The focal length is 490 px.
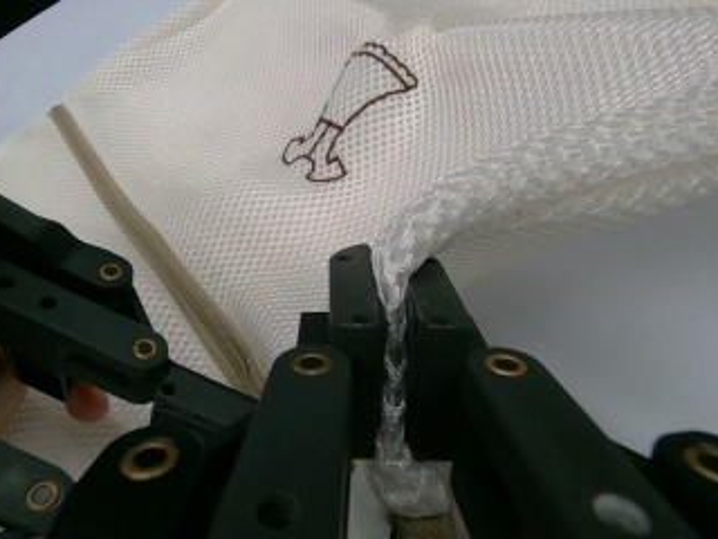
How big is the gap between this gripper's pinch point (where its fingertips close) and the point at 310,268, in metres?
0.08

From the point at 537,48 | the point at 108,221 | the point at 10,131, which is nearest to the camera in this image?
the point at 537,48

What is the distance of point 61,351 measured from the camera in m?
0.10

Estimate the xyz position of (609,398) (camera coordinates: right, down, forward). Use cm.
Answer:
(7.9, 4.1, 15.7)

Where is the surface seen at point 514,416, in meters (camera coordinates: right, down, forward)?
(0.019, 0.018, 0.061)

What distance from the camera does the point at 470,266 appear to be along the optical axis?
15.2 cm

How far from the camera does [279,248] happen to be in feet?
0.65

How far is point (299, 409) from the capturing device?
6.2 centimetres

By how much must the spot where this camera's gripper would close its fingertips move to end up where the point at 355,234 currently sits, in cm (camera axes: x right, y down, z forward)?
(-0.5, -2.0, 8.3)

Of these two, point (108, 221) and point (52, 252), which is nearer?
point (52, 252)

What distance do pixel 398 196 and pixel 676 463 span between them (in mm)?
151

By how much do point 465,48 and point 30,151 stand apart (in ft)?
0.88

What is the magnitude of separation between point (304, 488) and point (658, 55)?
0.19 m

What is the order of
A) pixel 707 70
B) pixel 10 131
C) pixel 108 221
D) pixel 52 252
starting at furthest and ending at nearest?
pixel 10 131, pixel 108 221, pixel 707 70, pixel 52 252

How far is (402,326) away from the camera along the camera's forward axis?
0.298ft

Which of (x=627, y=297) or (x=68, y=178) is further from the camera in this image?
(x=68, y=178)

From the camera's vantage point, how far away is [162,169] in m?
0.26

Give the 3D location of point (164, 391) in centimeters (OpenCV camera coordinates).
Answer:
(-4.5, 2.9, 11.2)

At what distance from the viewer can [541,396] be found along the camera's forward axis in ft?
0.21

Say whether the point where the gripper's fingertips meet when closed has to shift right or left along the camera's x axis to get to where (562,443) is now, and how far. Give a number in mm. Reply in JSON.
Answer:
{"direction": "right", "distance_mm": 19}

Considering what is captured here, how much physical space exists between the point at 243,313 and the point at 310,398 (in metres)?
0.14

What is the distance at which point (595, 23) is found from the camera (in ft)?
0.61

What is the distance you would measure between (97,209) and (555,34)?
9.09 inches

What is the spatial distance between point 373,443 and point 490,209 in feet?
0.19

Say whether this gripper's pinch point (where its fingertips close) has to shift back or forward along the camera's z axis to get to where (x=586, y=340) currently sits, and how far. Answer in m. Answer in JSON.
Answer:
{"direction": "forward", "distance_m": 0.056}

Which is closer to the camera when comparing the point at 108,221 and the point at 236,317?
the point at 236,317

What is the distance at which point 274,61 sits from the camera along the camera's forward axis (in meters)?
0.28
